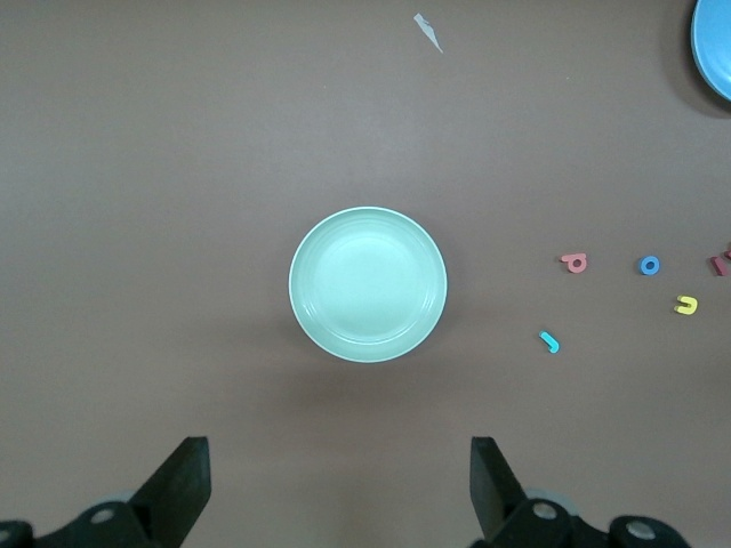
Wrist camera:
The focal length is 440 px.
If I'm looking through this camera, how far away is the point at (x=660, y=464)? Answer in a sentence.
In this image, the depth of the point at (x=660, y=464) is roughly 62.3 centimetres.
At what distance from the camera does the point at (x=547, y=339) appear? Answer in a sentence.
The distance between the lens and the point at (x=547, y=339) is 58.9 centimetres.
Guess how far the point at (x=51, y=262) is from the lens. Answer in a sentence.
The point at (x=51, y=262) lies at roughly 57.0 centimetres from the camera.
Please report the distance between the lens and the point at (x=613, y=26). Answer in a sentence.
The distance from the camera to the point at (x=613, y=26) comes out to 54.0 centimetres.
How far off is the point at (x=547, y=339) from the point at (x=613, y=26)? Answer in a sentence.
distance from the point at (x=613, y=26) to the point at (x=547, y=339) is roughly 40.0 centimetres
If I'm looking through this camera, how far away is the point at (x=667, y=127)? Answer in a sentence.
From where the picture was taken, the point at (x=667, y=127) is about 55.8 centimetres away.
